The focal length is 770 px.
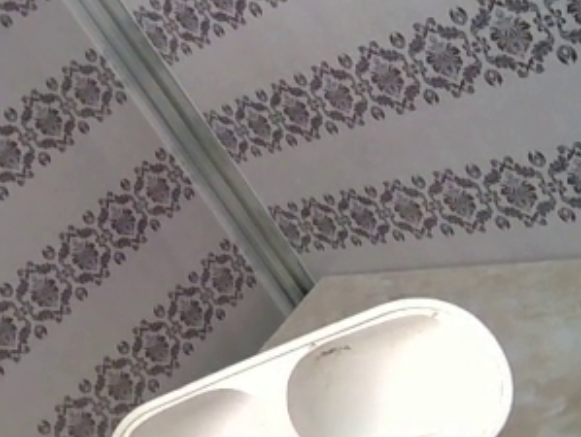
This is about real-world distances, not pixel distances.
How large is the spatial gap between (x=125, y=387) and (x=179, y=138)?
28.6 centimetres

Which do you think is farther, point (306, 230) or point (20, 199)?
point (306, 230)

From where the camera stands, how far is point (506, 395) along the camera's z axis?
9.9 cm

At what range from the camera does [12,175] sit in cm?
74.8

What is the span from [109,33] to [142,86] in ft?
0.221

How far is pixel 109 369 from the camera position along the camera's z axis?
796 mm

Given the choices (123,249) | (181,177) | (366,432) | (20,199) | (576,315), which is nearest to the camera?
(366,432)

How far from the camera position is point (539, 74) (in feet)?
1.970

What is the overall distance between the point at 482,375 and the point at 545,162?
577 millimetres

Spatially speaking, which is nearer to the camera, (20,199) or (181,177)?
(20,199)

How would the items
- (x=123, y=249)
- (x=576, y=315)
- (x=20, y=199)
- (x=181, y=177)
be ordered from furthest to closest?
(x=181, y=177), (x=123, y=249), (x=20, y=199), (x=576, y=315)

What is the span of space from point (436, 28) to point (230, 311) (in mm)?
423

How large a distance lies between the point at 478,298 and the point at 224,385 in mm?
628

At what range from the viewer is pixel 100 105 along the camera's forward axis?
82.0 centimetres

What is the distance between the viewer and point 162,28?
0.808 meters

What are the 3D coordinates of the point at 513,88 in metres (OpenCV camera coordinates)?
(0.167, -0.099, 0.620)

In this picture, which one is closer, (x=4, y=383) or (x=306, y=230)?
(x=4, y=383)

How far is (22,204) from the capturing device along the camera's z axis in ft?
2.468

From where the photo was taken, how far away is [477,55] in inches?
24.36

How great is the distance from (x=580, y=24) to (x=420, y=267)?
0.319m

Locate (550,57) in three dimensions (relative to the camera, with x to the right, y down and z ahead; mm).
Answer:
(183, -115, 587)

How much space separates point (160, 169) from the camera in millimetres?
861

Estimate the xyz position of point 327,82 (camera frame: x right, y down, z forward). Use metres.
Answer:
(0.032, -0.126, 0.727)
